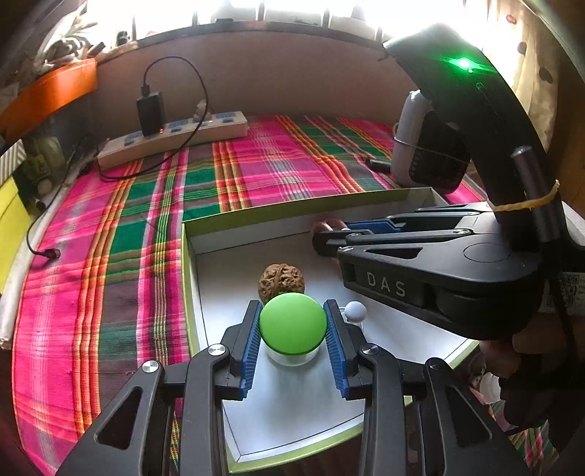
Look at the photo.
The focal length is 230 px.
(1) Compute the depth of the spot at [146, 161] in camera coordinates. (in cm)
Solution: 26.3 cm.
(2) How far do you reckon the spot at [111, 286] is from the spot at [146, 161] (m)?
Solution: 0.215 m.
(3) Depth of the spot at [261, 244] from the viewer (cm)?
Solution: 17.4 cm.
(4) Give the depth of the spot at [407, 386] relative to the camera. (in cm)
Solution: 6.2 cm.
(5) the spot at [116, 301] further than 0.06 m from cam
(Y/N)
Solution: Y.
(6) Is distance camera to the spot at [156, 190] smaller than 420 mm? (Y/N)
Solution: Y.
